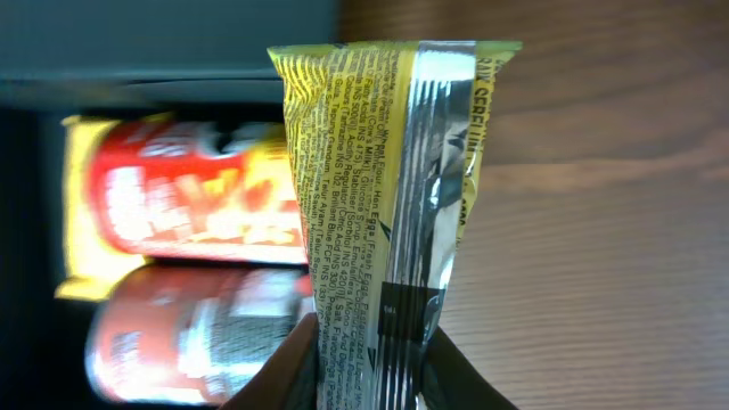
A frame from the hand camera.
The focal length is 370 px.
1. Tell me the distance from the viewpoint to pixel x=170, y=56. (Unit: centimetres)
Approximately 13.3 centimetres.
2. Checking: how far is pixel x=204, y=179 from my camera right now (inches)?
Estimated at 5.9 inches.
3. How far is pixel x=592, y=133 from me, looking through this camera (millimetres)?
Maybe 197 millimetres.
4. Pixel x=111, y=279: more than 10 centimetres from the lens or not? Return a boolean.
true
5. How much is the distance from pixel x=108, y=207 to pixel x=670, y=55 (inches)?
The distance is about 11.0 inches.
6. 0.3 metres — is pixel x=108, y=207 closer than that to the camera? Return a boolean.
true
